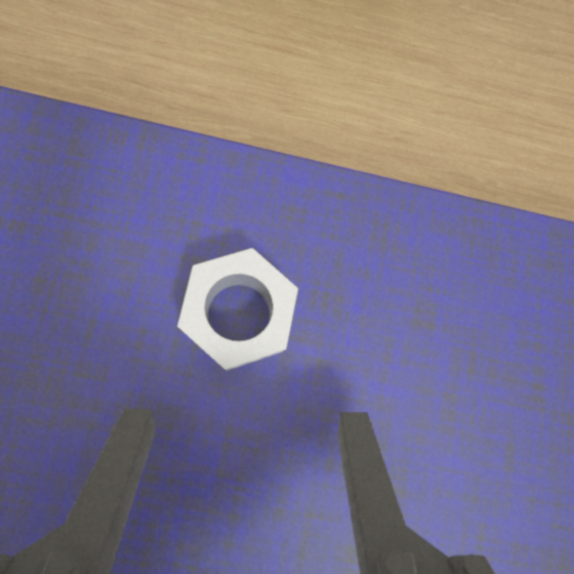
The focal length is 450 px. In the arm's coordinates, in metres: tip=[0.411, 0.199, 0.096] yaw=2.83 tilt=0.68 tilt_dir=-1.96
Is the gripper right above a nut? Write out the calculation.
Nut: pixel (223, 278)
Where the gripper would land if it went straight down: (245, 418)
Offset right in the image ~ -0.008 m
Offset up in the image ~ 0.042 m
Image right, in the arm's axes = (cos(yaw), sin(yaw)) = (cos(2.83), sin(2.83)) = (-0.952, 0.307)
Image up, in the arm's axes = (-sin(yaw), cos(yaw)) = (-0.307, -0.952)
Move = offset right * image right + offset up * image up = -0.008 * (-0.952, 0.307) + 0.042 * (-0.307, -0.952) = (-0.005, -0.042) m
Target = tip + move = (0.411, 0.199) + (-0.005, -0.042) = (0.406, 0.157) m
Distance to move = sqrt((-0.005)**2 + (-0.042)**2) = 0.042 m
Lined up (within 0.02 m)? 0.042 >= 0.02, so no
